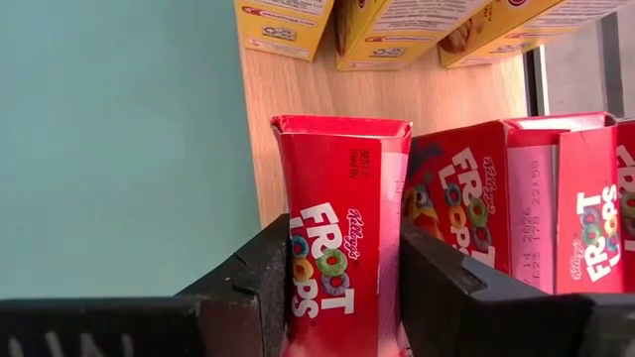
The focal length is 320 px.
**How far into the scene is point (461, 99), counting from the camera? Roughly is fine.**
22 cm

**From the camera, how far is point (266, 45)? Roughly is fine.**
19 cm

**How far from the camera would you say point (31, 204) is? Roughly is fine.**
23 cm

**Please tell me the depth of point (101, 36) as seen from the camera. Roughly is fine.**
23 cm

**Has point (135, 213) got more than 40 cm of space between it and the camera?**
No

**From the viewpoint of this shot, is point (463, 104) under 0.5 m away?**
Yes

